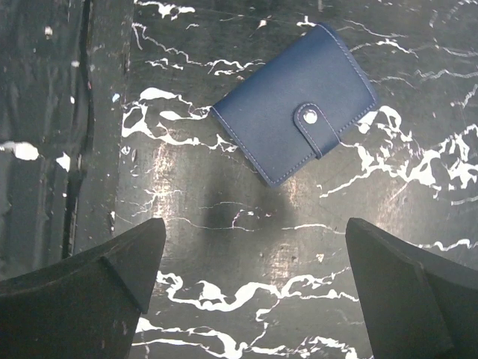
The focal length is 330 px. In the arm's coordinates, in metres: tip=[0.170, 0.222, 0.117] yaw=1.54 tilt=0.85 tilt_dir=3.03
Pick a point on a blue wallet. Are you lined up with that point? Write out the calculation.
Blue wallet: pixel (285, 114)
Spot straight below the gripper: (235, 202)
Offset right in the picture ~ 0.036 m
Offset up in the picture ~ 0.064 m
Picture right, in the arm's axes = (cos(yaw), sin(yaw)) = (cos(1.54), sin(1.54)) = (0.031, 1.000)
Picture up, in the arm's axes = (-sin(yaw), cos(yaw)) = (-1.000, 0.031)
Move = offset right * picture right + offset up * picture up = 0.036 * (0.031, 1.000) + 0.064 * (-1.000, 0.031) = (-0.063, 0.038) m
New position = tip + move = (0.170, 0.222) + (-0.063, 0.038) = (0.107, 0.260) m
Length of the move = sqrt((-0.063)**2 + 0.038**2) = 0.074 m
Lined up (within 0.02 m)? 0.074 >= 0.02, so no
